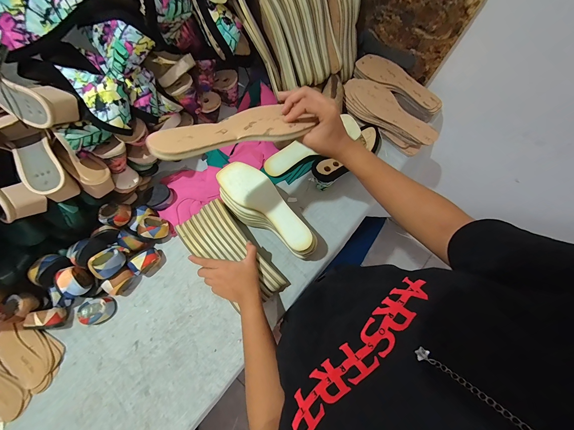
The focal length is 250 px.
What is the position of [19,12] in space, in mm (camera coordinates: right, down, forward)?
(-407, -309, 377)

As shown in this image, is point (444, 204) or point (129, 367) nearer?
point (444, 204)

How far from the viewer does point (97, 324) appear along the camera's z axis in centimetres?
53.4

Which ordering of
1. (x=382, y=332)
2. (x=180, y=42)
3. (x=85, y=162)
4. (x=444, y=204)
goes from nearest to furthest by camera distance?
(x=382, y=332)
(x=444, y=204)
(x=85, y=162)
(x=180, y=42)

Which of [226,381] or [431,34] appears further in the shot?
[431,34]

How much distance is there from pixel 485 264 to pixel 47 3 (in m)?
0.738

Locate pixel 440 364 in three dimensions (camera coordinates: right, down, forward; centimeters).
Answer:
(10.4, 10.2, 16.7)

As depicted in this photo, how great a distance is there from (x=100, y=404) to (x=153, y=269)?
0.880 feet

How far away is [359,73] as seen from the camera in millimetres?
678

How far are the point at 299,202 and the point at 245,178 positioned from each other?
15.7 cm

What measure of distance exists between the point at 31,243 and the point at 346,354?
61.8cm

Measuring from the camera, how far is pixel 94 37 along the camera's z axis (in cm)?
43.4

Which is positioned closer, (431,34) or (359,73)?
(431,34)

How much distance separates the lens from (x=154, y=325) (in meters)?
0.533

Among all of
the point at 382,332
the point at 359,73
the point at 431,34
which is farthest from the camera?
the point at 359,73

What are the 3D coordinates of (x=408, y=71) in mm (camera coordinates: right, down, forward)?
(330, -387, 666)

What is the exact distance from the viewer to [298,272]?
56.4cm

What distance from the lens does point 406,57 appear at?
0.644 meters

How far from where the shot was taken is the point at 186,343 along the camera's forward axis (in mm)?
522

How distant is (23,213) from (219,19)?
0.525m

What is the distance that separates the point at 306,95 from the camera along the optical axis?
1.151ft

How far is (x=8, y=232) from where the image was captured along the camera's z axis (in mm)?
460

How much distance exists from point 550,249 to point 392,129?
0.448m
